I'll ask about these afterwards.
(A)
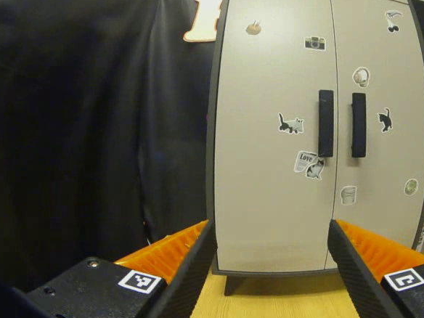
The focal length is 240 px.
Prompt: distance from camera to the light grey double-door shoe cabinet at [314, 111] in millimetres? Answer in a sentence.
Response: I'd estimate 414 mm.

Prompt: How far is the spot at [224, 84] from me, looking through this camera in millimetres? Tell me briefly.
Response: Approximately 443 mm.

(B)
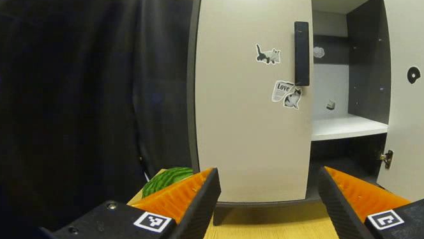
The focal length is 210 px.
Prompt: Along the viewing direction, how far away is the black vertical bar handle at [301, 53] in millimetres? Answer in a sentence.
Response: The camera is 344 mm from the black vertical bar handle at [301, 53].

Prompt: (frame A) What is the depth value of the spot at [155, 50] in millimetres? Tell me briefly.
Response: Roughly 878 mm from the viewpoint.

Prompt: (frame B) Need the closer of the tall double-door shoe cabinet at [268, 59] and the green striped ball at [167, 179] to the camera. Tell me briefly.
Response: Looks like the tall double-door shoe cabinet.

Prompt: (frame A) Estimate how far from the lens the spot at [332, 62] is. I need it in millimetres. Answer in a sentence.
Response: Its depth is about 392 mm.

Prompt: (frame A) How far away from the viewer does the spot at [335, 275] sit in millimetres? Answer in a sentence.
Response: It's 570 mm away.

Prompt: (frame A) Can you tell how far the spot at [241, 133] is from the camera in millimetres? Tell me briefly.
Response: Maybe 449 mm.

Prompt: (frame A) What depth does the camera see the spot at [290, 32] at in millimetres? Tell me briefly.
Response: About 403 mm from the camera.

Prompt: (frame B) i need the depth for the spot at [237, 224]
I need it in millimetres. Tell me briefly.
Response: 538 mm, roughly.

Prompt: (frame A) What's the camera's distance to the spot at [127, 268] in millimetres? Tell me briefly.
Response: Around 91 mm.

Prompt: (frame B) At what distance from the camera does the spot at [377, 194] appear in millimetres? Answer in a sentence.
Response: The depth is 83 mm.

